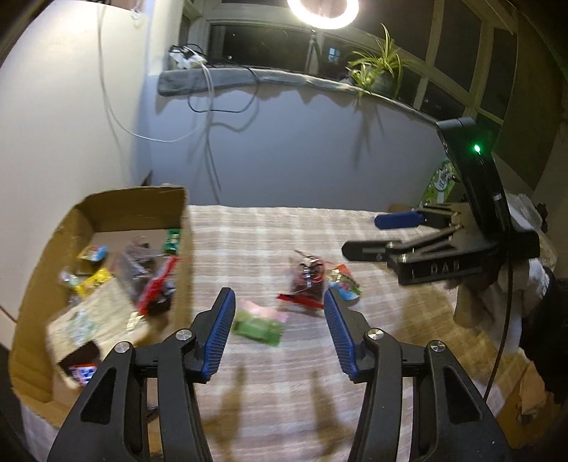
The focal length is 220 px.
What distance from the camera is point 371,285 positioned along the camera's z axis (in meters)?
0.243

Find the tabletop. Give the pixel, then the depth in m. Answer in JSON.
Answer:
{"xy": [320, 235], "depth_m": 0.297}

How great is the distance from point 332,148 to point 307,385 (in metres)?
0.679

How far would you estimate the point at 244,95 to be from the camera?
0.518 m

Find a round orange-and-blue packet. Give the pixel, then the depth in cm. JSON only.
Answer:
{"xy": [343, 283], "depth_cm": 21.7}

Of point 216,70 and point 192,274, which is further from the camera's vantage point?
point 216,70

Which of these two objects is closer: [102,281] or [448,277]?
[448,277]

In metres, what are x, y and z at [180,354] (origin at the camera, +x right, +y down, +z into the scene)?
(-0.035, 0.042, 0.063)

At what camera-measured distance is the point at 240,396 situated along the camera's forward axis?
13.7 centimetres

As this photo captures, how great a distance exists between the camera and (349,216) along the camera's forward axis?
0.337 metres

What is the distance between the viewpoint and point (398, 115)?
60.8cm

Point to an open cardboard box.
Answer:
(186,249)

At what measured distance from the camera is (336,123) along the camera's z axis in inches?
24.20

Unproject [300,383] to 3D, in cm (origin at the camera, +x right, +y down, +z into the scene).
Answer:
(1.7, 12.6, 15.3)

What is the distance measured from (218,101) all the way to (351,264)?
54.3 cm

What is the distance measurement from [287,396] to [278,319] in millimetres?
73

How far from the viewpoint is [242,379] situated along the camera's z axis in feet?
0.487

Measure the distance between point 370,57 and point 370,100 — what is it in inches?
8.31

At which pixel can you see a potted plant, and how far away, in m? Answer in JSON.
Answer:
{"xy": [378, 69], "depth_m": 0.495}

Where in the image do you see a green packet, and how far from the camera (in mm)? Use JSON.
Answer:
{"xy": [257, 327], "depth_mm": 180}

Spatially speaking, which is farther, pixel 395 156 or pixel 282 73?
pixel 395 156

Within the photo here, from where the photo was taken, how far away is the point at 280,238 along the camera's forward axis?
10.97 inches
